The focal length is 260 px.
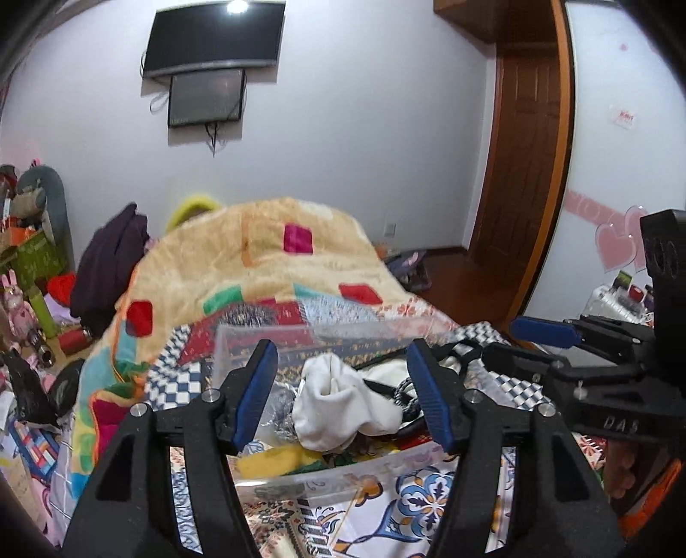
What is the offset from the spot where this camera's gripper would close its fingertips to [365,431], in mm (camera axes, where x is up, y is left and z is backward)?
(-69, -15, -26)

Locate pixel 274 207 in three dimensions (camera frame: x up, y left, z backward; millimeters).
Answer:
(205, 203, -740)

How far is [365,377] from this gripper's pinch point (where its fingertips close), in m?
0.130

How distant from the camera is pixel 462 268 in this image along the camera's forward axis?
6.805 feet

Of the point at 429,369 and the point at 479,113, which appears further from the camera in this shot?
the point at 479,113

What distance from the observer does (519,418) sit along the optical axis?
64mm

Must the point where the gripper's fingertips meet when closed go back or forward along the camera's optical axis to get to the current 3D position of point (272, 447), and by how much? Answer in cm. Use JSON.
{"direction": "forward", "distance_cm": 3.7}

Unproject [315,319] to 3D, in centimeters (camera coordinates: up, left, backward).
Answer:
(-7.0, 4.7, -43.9)

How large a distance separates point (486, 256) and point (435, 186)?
0.761 m

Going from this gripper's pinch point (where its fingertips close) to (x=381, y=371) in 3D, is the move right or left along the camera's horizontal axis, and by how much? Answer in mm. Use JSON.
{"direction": "right", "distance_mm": 38}

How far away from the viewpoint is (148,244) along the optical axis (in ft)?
2.192

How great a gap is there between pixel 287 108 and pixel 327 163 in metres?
0.419

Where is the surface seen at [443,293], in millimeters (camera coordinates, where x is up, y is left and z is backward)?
(-110, -665, -1669)

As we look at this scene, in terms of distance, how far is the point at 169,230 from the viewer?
1.245 m

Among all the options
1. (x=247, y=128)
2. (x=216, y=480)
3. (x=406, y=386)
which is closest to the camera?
(x=216, y=480)

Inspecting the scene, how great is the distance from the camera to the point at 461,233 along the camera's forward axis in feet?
7.350

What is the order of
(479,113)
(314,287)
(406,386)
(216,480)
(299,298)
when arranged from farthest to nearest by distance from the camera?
(479,113) → (314,287) → (299,298) → (406,386) → (216,480)

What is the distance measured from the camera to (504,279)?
1865 mm

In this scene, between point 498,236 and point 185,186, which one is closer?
point 185,186

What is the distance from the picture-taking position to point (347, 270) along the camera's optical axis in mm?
704

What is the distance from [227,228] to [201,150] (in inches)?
33.82

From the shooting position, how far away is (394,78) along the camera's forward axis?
132.0 centimetres

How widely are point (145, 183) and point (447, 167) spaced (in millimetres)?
2064

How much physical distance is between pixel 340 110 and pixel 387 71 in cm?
44.3

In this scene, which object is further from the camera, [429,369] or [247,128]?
[247,128]

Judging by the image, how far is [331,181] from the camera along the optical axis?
60.71 inches

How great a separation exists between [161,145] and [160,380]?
135.0 cm
